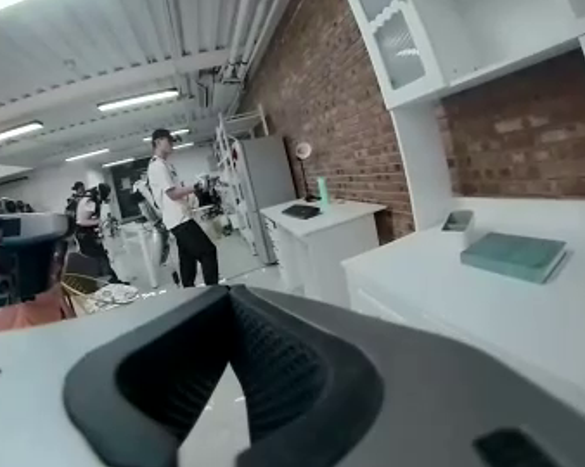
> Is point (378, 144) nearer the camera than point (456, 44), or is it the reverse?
point (456, 44)
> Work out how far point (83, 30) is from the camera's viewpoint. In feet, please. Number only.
4.9
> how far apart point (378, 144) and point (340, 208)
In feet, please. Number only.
1.8
